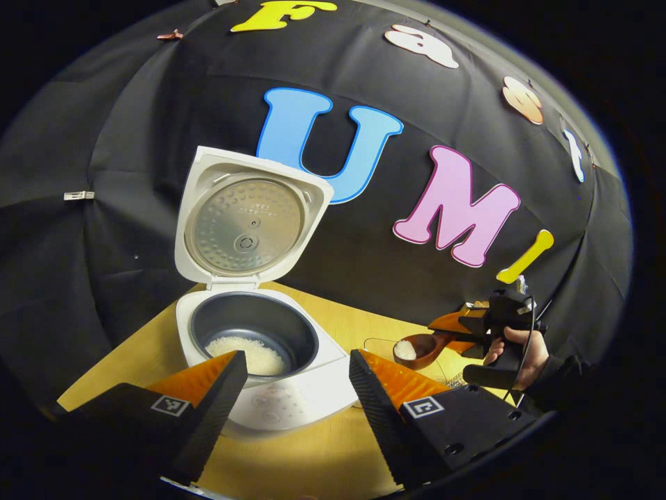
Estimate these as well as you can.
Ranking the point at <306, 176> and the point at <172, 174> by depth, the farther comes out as the point at <172, 174>.
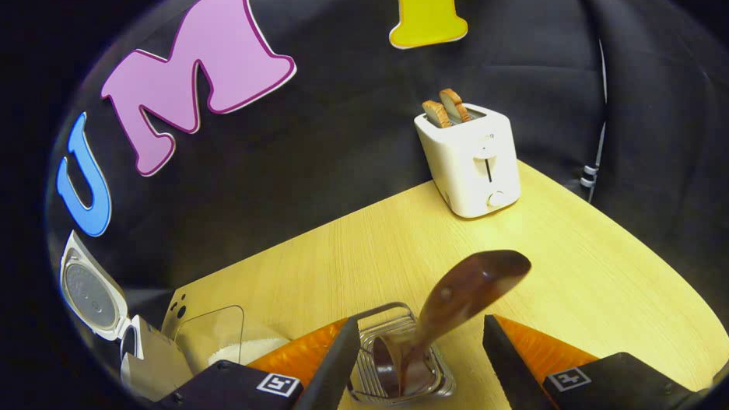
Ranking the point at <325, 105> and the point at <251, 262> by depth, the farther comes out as the point at <251, 262>.
